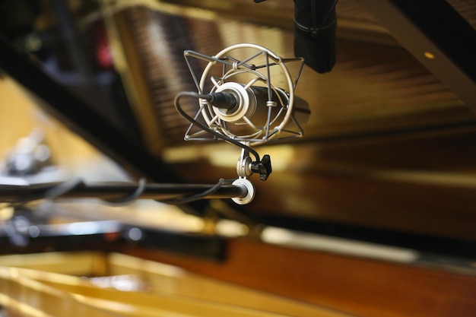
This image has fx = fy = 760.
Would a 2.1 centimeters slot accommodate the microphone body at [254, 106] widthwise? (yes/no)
No.
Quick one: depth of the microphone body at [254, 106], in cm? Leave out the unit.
85.3
